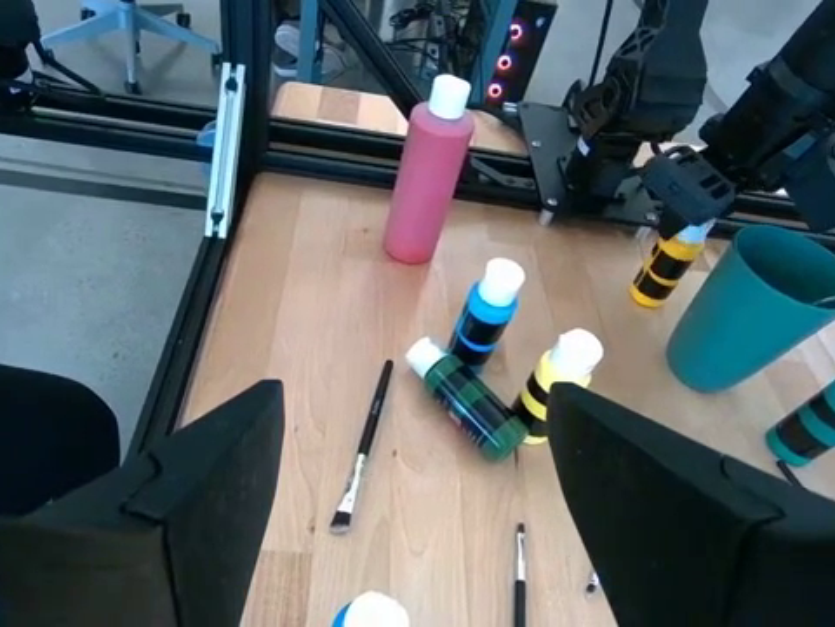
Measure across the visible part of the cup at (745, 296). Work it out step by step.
Actual size: about 8.2 cm
Endpoints: (720, 258), (784, 354)
Apparent size = sqrt((784 - 720)^2 + (354 - 258)^2) = 115 px
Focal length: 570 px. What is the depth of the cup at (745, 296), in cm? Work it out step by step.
Depth = focal length * actual size / apparent size = 570 * 8.2 / 115 = 40.6 cm
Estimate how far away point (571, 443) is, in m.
0.096
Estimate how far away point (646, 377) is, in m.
0.468
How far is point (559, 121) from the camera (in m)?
0.678
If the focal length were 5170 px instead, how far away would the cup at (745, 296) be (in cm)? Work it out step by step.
Depth = focal length * actual size / apparent size = 5170 * 8.2 / 115 = 368.6 cm
